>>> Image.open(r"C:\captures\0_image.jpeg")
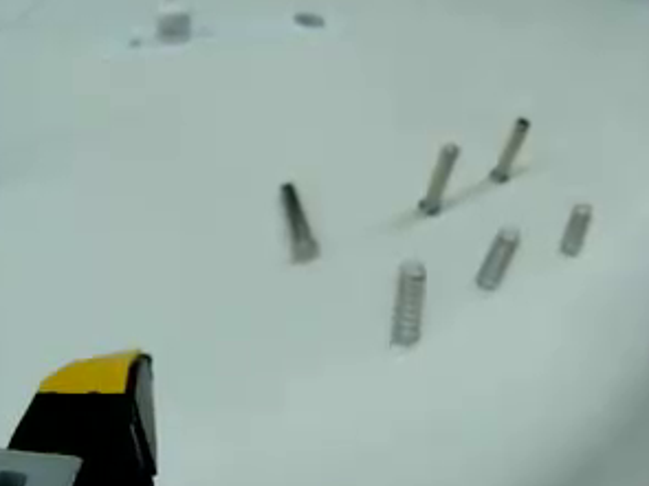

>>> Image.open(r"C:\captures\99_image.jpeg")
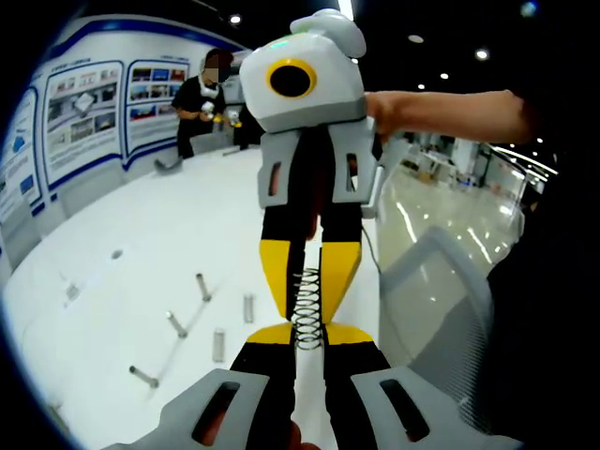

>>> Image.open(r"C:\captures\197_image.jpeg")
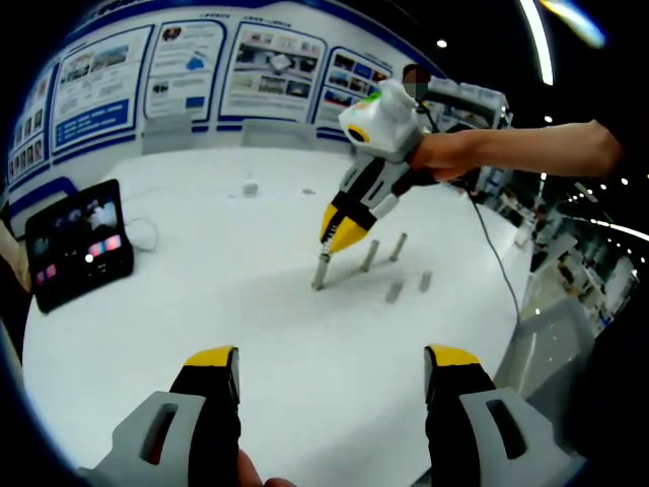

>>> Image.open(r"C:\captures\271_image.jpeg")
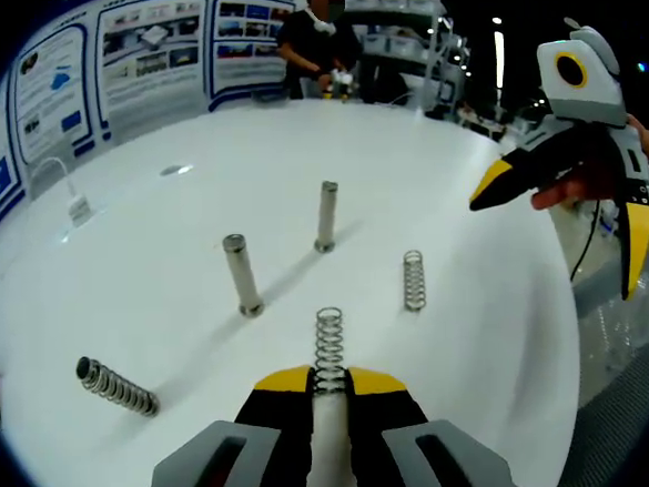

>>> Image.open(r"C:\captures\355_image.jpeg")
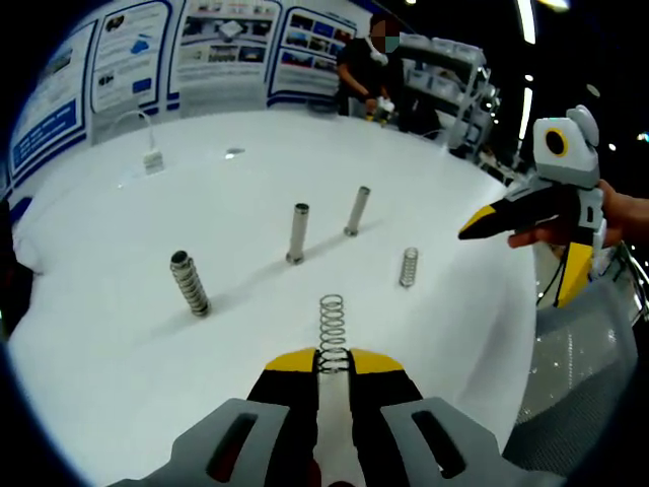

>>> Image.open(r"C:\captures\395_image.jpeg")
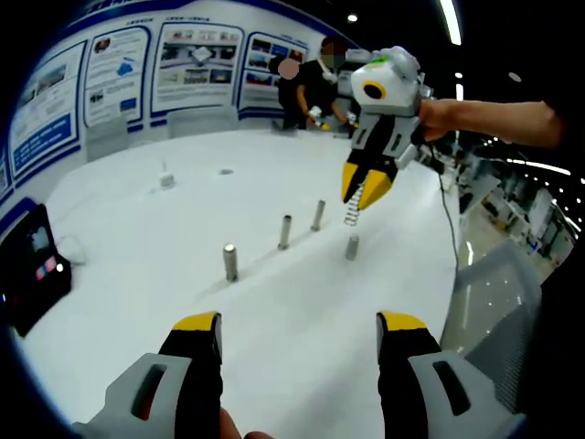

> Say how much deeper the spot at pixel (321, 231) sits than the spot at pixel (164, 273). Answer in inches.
5.4 inches
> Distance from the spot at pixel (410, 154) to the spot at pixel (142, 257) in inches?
15.0 inches
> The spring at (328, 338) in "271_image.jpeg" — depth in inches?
5.2 inches
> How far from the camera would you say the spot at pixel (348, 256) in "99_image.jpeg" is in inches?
3.9 inches
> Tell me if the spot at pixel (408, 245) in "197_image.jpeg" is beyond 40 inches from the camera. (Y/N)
N
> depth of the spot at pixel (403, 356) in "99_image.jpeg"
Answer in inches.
9.5 inches
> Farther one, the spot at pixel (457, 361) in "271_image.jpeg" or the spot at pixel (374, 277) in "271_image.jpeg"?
the spot at pixel (374, 277) in "271_image.jpeg"
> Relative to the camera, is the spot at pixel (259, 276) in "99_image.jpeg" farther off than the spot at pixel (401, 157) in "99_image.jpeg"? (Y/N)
N
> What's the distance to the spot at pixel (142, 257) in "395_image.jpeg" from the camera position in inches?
8.7 inches
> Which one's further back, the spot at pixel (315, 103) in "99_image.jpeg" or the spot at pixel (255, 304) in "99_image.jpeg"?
the spot at pixel (255, 304) in "99_image.jpeg"
